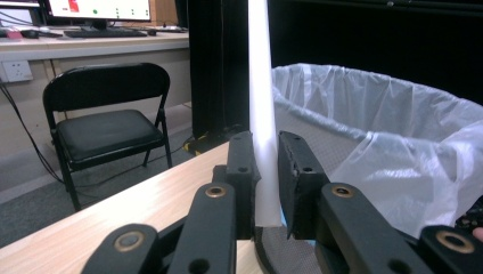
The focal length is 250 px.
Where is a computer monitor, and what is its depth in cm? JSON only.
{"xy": [96, 11], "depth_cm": 150.0}
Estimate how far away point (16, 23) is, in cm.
140.7
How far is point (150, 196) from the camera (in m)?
0.47
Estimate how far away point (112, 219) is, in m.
0.42
